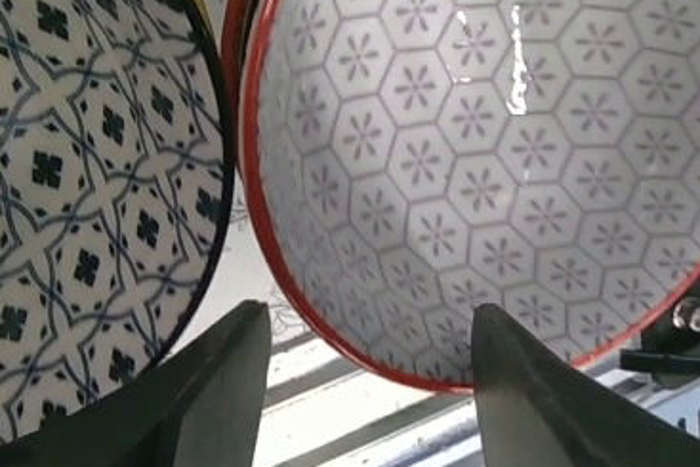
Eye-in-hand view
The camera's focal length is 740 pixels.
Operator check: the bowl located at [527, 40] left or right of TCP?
I'm going with right.
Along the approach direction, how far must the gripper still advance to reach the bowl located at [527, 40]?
The bowl located at [527, 40]: 65 millimeters.
